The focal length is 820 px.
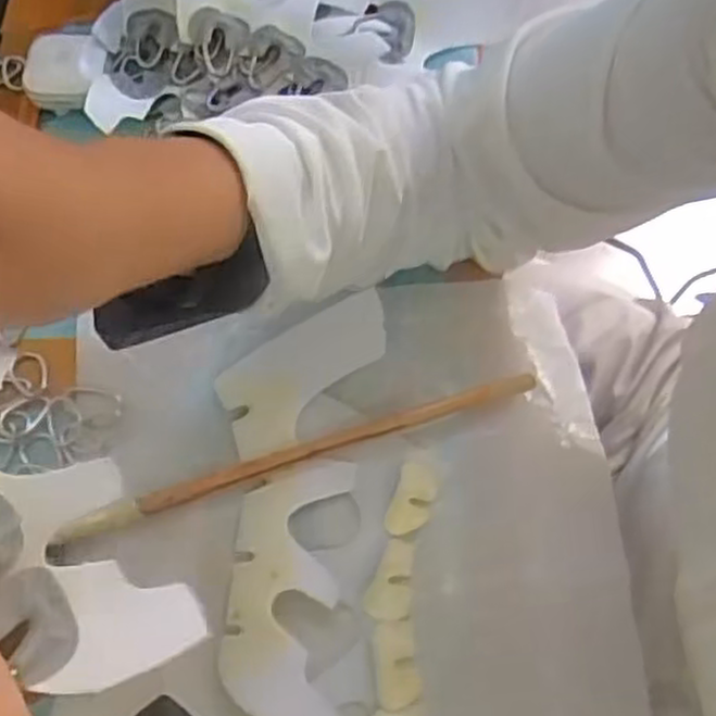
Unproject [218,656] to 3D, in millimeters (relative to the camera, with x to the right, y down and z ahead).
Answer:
(-63, 134, 367)

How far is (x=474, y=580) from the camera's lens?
0.386 meters

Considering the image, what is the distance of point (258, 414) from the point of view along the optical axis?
0.415 m

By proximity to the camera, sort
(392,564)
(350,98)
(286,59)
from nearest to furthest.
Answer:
(350,98) < (392,564) < (286,59)

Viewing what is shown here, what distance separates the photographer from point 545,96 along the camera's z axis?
339mm

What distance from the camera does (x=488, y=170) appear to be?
1.187 feet

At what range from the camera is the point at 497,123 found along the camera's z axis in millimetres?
351

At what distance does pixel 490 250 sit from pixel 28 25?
1.262 feet

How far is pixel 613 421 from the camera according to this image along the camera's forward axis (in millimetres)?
558

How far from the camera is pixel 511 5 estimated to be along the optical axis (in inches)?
20.58

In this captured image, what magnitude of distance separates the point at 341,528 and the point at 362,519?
1.1 cm

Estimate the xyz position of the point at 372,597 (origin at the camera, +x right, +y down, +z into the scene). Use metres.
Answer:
(0.006, 0.111, 0.382)

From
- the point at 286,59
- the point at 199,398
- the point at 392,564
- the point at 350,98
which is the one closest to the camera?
the point at 350,98

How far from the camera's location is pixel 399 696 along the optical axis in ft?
1.202

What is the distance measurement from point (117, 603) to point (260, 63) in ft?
1.157

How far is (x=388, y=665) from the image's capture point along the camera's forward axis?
371mm

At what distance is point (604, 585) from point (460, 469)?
84mm

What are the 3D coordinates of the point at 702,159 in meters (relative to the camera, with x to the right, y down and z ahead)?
(0.131, -0.076, 0.316)

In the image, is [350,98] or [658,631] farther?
[658,631]

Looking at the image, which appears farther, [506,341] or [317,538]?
[506,341]

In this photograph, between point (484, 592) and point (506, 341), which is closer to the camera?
point (484, 592)

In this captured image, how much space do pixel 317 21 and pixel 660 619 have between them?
15.92 inches

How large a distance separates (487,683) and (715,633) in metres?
0.107
